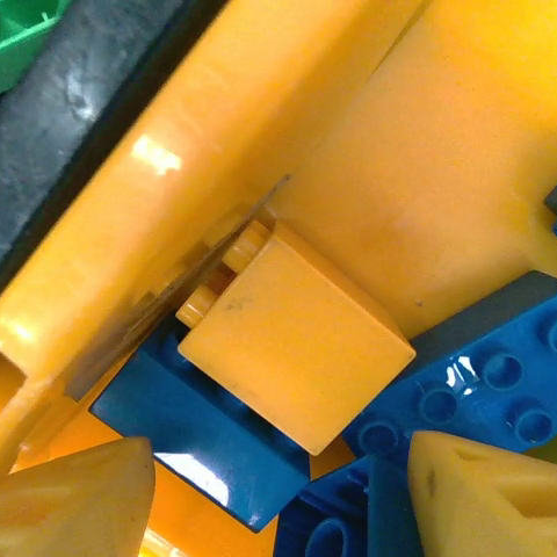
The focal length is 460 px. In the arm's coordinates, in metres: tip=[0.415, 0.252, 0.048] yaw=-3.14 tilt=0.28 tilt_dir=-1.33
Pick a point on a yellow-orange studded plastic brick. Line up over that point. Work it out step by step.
Yellow-orange studded plastic brick: at (294, 339)
Where the gripper would land: (281, 450)
Offset right in the picture: about 0.002 m
Offset up in the picture: about 0.024 m
Picture right, in the arm's axes = (cos(yaw), sin(yaw)) = (cos(-3.14), sin(-3.14)) = (-1.000, -0.002)
Picture up, in the arm's axes = (-sin(yaw), cos(yaw)) = (0.002, -1.000)
Move = offset right * picture right + offset up * picture up = 0.002 * (-1.000, -0.002) + 0.024 * (0.002, -1.000) = (-0.002, -0.024) m
New position = tip + move = (0.415, 0.252) + (-0.002, -0.024) = (0.413, 0.228) m
Length of the move = sqrt((-0.002)^2 + (-0.024)^2) = 0.024 m
Lined up to begin with (within 0.02 m)? 0.024 >= 0.02, so no
